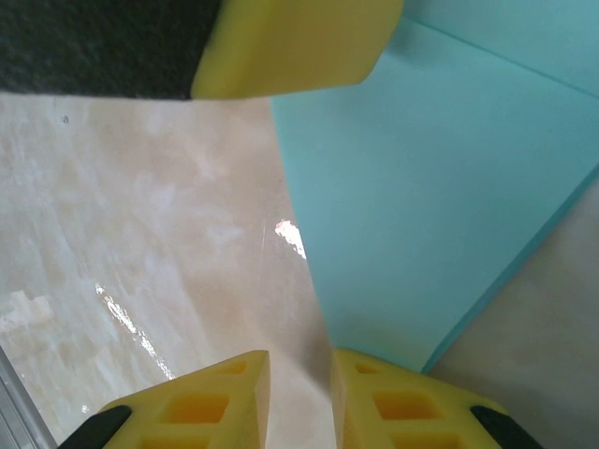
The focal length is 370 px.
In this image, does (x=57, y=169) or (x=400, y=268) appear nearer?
(x=400, y=268)

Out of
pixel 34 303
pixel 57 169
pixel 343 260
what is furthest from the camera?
pixel 34 303

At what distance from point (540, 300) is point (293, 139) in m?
0.06

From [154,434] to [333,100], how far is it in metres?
0.07

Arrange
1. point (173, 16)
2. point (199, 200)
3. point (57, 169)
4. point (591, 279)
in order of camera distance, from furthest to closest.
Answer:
point (57, 169), point (199, 200), point (591, 279), point (173, 16)

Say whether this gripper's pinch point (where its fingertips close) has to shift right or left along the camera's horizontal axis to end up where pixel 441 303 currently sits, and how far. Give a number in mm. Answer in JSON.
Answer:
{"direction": "right", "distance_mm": 29}

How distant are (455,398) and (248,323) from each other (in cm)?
6.1

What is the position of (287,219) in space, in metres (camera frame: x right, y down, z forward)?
(-0.003, -0.002, 0.096)

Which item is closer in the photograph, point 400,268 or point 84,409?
point 400,268

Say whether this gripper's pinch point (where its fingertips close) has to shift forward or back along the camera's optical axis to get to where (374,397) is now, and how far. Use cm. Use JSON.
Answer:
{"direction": "back", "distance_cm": 2.5}

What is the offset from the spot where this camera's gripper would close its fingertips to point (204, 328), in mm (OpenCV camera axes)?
(-32, -3, 26)

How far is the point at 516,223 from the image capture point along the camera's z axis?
0.07 m

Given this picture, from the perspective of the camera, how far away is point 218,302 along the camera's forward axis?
0.375 ft

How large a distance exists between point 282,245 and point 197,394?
1.64 inches

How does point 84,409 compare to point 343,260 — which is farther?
point 84,409

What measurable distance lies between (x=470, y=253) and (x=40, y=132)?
182mm

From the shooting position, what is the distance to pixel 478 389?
2.94 inches

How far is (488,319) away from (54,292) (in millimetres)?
190

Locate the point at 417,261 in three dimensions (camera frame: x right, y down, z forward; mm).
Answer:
(25, 7, 78)

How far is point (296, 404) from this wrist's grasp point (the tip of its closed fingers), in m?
0.02

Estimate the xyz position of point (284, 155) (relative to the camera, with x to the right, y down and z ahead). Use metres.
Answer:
(-0.004, -0.018, 0.093)

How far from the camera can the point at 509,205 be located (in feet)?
0.22

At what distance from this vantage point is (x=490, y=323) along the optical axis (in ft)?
0.23

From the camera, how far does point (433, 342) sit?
0.258 ft

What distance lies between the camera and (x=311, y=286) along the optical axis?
0.309ft

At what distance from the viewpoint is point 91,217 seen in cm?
14.9

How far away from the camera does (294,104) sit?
0.09 metres
